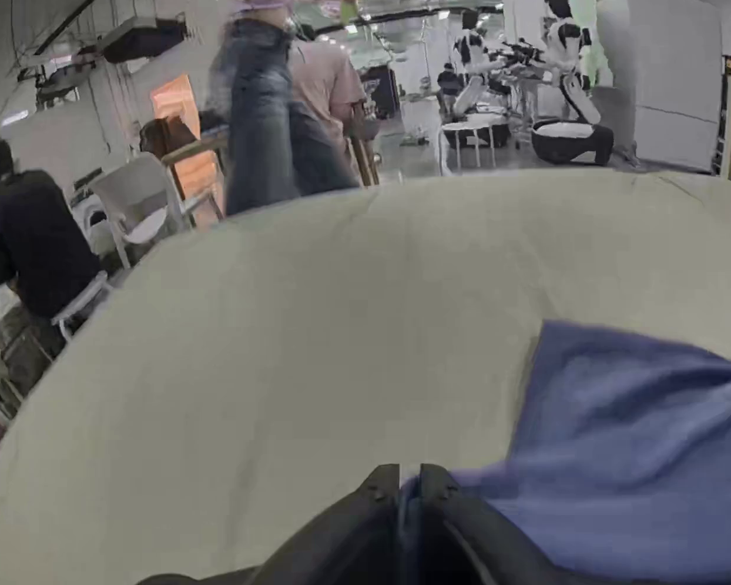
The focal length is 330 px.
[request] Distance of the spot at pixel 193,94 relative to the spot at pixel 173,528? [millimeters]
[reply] ~7304 millimeters
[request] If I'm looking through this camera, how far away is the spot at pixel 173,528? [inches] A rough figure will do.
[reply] The camera is 9 inches from the spot at pixel 173,528.
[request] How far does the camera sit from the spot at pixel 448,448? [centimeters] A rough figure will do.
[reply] Roughly 24 centimeters from the viewpoint.
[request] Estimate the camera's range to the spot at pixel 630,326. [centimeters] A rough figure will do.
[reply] The spot at pixel 630,326 sits about 29 centimeters away.
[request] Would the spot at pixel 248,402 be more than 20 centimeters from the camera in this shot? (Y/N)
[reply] Y.
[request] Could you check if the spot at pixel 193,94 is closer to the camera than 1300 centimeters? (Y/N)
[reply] Y.
